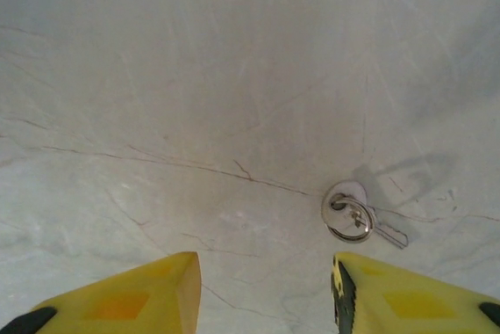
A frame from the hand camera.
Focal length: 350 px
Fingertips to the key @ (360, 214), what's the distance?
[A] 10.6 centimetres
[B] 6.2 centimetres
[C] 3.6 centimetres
C

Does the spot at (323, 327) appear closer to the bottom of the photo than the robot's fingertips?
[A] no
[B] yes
B

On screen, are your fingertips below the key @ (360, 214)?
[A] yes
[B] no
A

